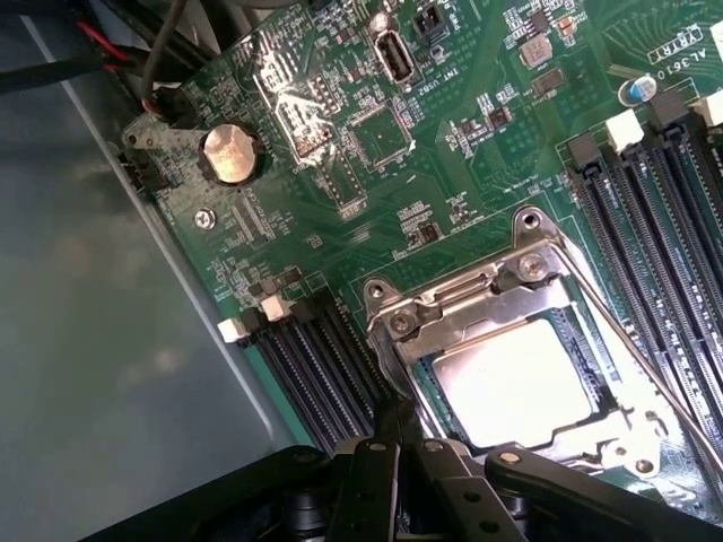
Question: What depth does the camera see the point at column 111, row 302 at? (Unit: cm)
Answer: approximately 13.9 centimetres

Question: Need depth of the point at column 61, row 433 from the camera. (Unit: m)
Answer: approximately 0.110 metres

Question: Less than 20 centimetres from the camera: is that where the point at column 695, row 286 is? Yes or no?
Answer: yes

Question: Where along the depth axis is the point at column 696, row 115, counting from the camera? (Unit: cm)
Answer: approximately 11.2 centimetres

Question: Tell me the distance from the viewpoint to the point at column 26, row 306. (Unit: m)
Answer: approximately 0.114 metres

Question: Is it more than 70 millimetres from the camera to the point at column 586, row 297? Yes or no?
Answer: yes

